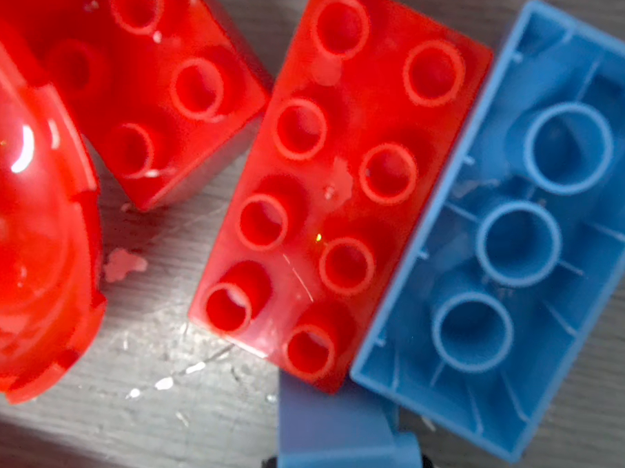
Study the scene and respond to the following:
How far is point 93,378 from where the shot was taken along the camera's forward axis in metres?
0.12

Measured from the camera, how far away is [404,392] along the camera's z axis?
79 mm

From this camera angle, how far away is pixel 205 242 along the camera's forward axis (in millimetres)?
108

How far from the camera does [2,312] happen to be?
10.2 cm

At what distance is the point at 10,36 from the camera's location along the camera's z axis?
74 mm

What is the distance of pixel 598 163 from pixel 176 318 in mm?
93

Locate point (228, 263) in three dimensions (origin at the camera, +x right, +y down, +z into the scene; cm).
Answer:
(-1.5, 0.5, 8.6)

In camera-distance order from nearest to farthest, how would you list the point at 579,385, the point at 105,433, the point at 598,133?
the point at 598,133 < the point at 579,385 < the point at 105,433

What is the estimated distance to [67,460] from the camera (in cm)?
12.7

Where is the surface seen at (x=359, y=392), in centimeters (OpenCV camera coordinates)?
(0.9, 2.8, 8.7)

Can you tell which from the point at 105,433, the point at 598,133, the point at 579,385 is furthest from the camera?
the point at 105,433

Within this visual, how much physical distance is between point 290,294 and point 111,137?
0.04 metres

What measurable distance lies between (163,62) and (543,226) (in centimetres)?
6.9

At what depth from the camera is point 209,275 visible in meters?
0.09

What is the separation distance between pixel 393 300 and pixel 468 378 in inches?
0.93

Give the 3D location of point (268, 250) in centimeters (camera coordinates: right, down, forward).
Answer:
(-0.8, 0.3, 8.4)

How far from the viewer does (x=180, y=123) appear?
84mm

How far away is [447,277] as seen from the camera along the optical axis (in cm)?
7.8

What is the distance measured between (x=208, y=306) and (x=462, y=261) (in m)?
0.04

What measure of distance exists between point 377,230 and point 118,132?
0.155 ft

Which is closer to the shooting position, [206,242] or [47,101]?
[47,101]

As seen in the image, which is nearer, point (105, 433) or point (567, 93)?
point (567, 93)

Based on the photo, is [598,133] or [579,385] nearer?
[598,133]
